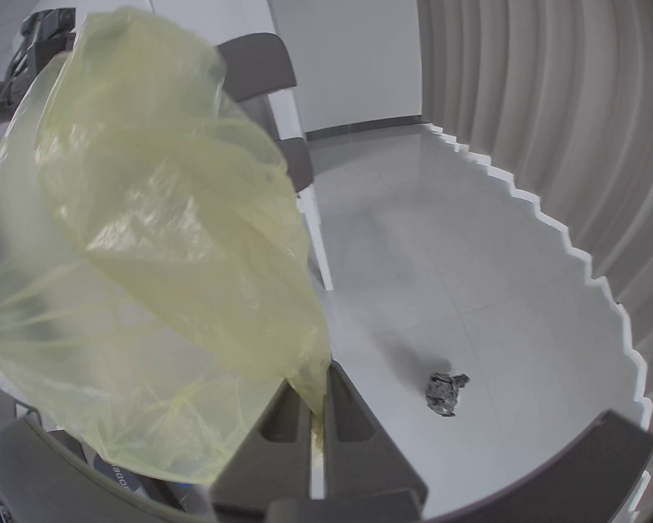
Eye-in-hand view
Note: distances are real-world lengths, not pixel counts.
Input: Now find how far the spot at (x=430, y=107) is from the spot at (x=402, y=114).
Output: 0.27 m
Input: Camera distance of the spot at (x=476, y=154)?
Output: 1.22 m
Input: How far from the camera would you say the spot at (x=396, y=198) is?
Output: 1.04 m
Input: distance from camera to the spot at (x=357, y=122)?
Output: 1.70 m
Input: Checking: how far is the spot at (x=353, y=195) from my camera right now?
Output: 1.12 m
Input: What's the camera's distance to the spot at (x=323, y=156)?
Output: 1.51 m
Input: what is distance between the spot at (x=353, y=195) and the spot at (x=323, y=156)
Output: 0.61 m
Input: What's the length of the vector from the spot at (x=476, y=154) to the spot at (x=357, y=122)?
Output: 1.05 m
